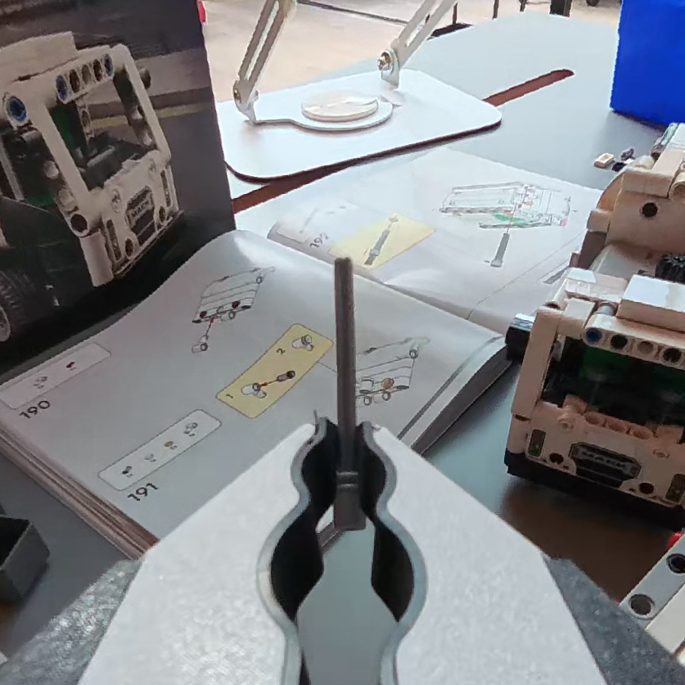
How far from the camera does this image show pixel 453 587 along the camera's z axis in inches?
3.38

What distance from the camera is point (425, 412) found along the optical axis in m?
0.277

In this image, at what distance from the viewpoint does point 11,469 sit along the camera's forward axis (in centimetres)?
27.6

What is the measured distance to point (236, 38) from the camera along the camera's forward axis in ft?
12.894

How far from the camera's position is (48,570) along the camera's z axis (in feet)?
0.755

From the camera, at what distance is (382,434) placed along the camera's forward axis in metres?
0.128

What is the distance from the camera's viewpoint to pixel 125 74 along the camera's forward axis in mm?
343

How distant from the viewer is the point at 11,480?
0.270 metres
